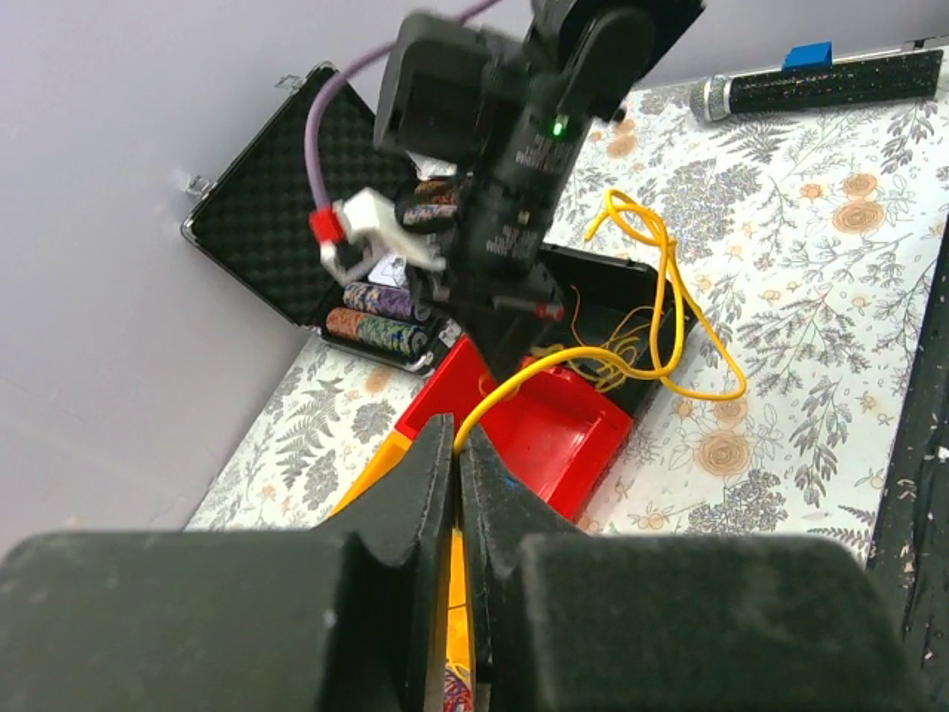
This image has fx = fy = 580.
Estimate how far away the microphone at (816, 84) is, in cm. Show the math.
Physical size ≈ 4.0 cm
Opposite edges: (815, 68), (819, 108)
Apparent size = √((819 - 815)² + (108 - 68)²) = 40 px
Depth = focal length × physical size / apparent size = 580 × 4.0 / 40 = 58.0 cm
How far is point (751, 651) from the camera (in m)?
0.030
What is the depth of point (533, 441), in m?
0.563
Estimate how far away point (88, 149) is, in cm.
60.7
